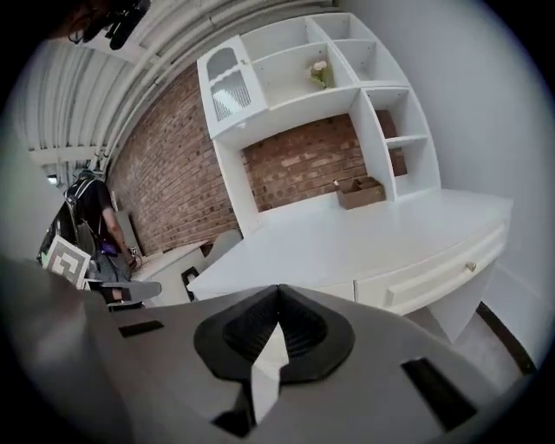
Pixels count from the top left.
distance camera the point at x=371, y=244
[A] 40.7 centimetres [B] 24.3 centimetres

B

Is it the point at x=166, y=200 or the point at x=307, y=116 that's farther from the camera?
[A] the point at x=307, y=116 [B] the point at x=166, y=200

B

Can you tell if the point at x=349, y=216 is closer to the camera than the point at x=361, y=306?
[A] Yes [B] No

B

